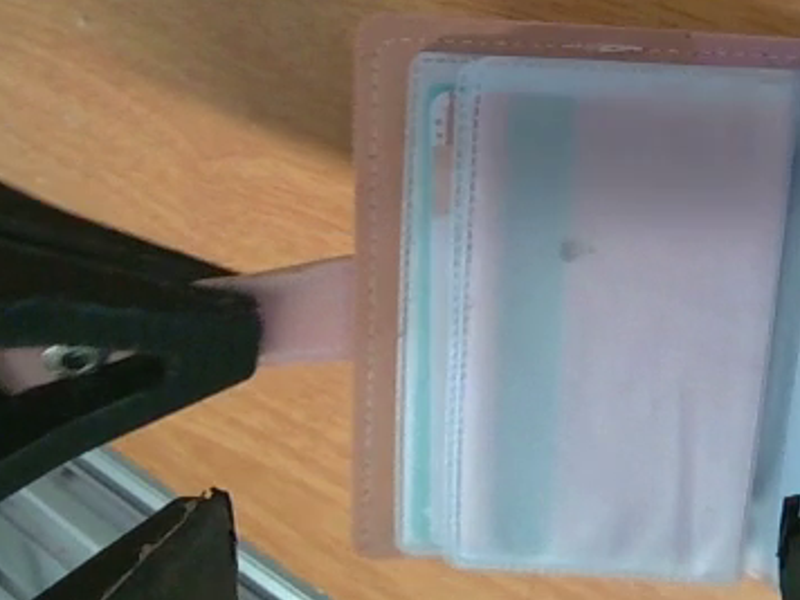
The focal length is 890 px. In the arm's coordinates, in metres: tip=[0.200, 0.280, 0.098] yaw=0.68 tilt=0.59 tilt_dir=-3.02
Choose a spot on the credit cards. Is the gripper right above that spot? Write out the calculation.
Credit cards: pixel (434, 371)
Going straight down, the gripper lands at: (696, 376)
Error right in the picture: about -0.042 m
Error up in the picture: about -0.001 m
Picture right, in the arm's axes = (cos(yaw), sin(yaw)) = (cos(0.68), sin(0.68)) = (0.778, 0.629)
Picture up, in the arm's axes = (-sin(yaw), cos(yaw)) = (-0.629, 0.778)
Move = error right * picture right + error up * picture up = -0.042 * (0.778, 0.629) + (-0.001) * (-0.629, 0.778) = (-0.032, -0.027) m
Goal = tip + move = (0.200, 0.280) + (-0.032, -0.027) = (0.168, 0.253) m
Distance to move = sqrt((-0.032)^2 + (-0.027)^2) = 0.042 m
Lined up (within 0.02 m)? 0.042 >= 0.02, so no
